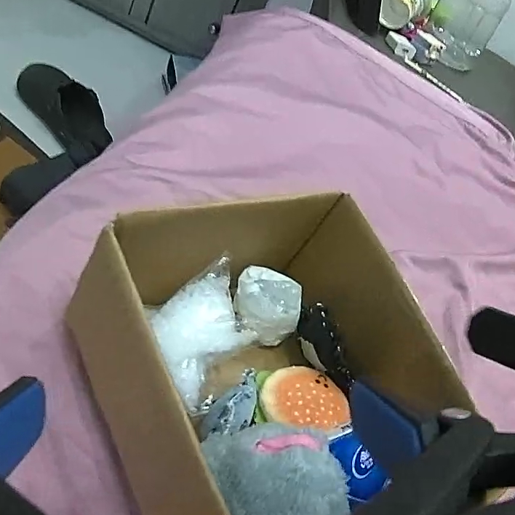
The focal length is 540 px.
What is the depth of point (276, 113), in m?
0.50
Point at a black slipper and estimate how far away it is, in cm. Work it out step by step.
Pixel: (63, 103)
Edges: (45, 125), (89, 89)
Size in pixels = √((89 − 45)² + (125 − 89)²) = 57 px
True size ≈ 11.6 cm
Depth = focal length × true size ÷ size in pixels = 540 × 11.6 ÷ 57 = 109.9 cm
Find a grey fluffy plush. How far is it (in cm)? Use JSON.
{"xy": [294, 487], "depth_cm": 20.9}
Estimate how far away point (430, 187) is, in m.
0.52
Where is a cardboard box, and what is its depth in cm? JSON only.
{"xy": [318, 238], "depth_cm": 35.2}
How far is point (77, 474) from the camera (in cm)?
26.4
